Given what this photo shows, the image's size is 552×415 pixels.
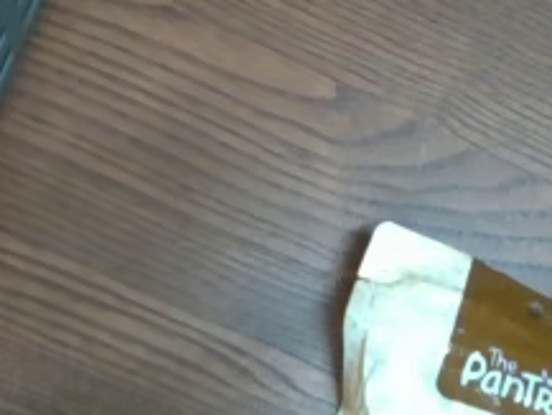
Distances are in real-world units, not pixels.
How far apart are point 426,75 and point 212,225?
122mm

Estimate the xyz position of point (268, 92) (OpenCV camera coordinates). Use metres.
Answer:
(-0.002, -0.051, 0.386)

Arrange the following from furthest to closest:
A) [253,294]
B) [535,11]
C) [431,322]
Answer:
[535,11], [253,294], [431,322]

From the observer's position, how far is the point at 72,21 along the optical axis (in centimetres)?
38.6

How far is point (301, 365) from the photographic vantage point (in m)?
0.366

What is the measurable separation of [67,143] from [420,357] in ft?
0.591

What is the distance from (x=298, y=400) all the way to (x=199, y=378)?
45 mm

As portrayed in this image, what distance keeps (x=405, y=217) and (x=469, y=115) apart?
0.057 m

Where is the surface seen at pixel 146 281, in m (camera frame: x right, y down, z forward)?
(-0.056, 0.033, 0.369)

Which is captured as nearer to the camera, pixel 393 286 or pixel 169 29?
pixel 393 286

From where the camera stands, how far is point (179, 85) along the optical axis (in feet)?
1.260

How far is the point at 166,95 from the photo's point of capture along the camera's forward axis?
1.256ft

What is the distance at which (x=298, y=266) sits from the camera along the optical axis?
37.3 cm

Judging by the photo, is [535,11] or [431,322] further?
[535,11]

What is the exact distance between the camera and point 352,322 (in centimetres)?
33.8

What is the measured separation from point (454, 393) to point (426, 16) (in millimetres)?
179

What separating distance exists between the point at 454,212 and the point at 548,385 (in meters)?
0.097

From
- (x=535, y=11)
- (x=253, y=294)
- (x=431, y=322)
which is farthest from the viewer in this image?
(x=535, y=11)

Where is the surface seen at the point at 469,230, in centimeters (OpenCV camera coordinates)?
(9.0, 1.1, 38.0)

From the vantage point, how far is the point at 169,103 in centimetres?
38.2

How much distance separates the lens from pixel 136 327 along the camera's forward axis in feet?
1.199

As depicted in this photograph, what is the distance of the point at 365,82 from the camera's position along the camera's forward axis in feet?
1.276
